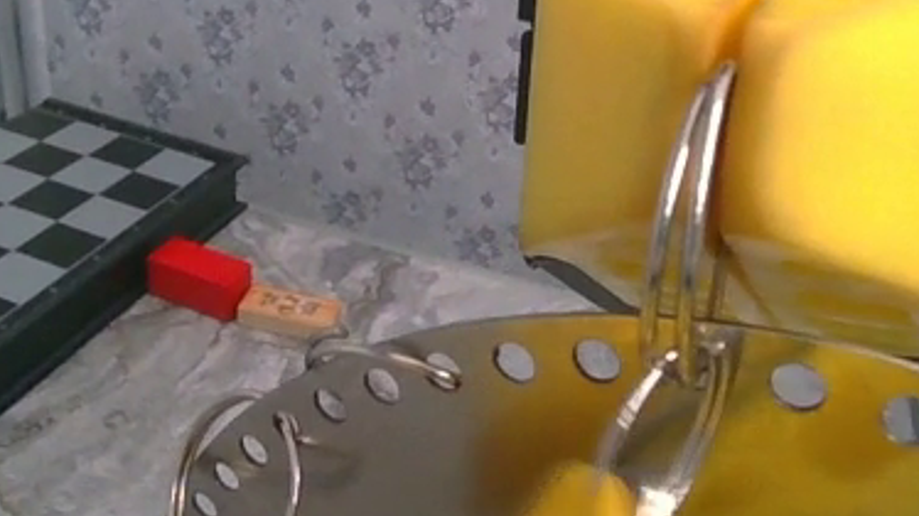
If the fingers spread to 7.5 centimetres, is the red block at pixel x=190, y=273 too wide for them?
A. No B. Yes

A. No

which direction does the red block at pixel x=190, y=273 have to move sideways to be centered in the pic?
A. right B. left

A. right

